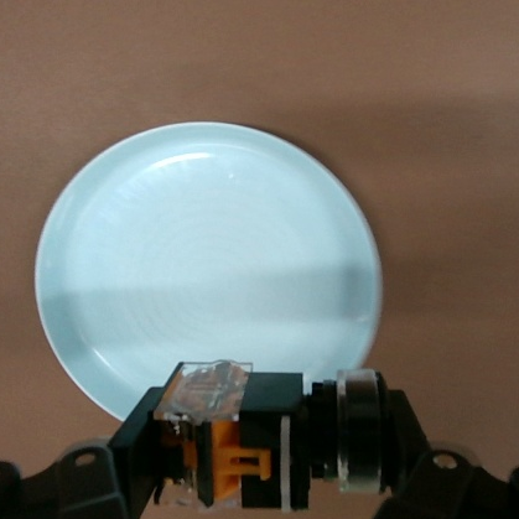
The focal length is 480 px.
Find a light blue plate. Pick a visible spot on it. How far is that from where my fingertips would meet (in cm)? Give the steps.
Where the fingertips would meet: pixel (276, 424), depth ≈ 16.4 cm
Light blue plate: pixel (204, 243), depth ≈ 26.6 cm
Ahead = object depth - fingertip depth = 26.6 - 16.4 = 10.2 cm
Right of the fingertips ≈ -4.6 cm
Down from the fingertips ≈ -6.2 cm
Total distance = sqrt(ahead^2 + right^2 + down^2) = sqrt(10.2^2 + (-4.6)^2 + (-6.2)^2) = 12.8 cm
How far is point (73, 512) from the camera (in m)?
0.087
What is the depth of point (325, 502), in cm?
32.0
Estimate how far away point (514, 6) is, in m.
0.252
